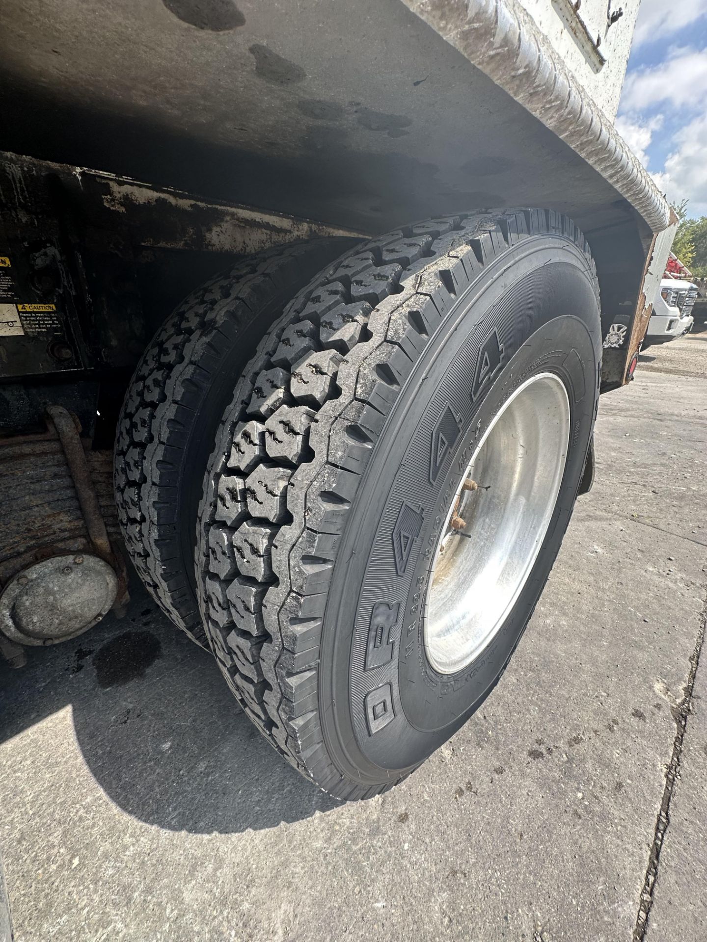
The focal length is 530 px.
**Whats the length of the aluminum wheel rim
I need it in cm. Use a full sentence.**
Physically, the aluminum wheel rim is about 58.0 cm in length.

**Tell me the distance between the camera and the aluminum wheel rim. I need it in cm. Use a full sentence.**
From the lens, the aluminum wheel rim is about 99.7 cm away.

